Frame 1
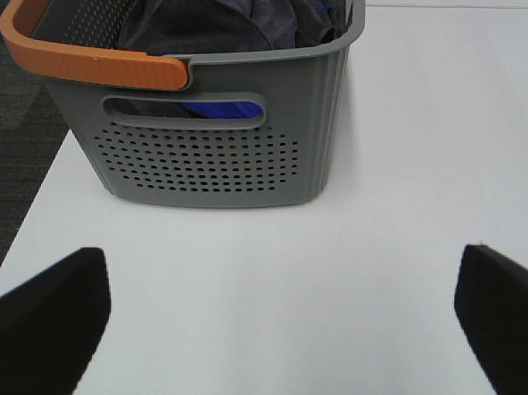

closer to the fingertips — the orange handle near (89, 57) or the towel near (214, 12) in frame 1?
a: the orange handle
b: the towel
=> a: the orange handle
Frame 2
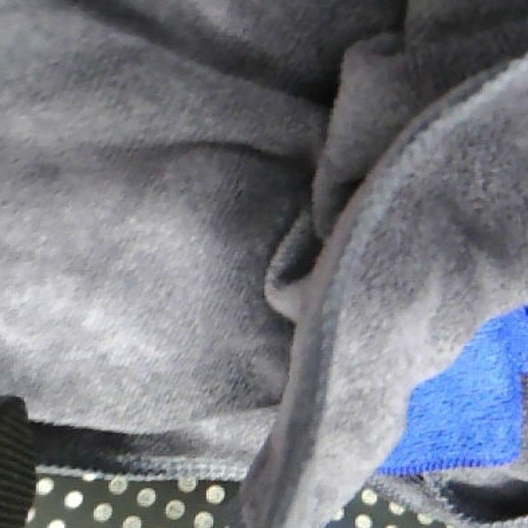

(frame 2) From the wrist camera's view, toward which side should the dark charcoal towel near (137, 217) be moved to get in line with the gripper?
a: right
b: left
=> a: right
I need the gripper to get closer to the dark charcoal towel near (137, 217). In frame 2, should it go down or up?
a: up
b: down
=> a: up
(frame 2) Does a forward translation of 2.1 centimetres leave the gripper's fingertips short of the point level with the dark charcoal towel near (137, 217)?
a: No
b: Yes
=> b: Yes
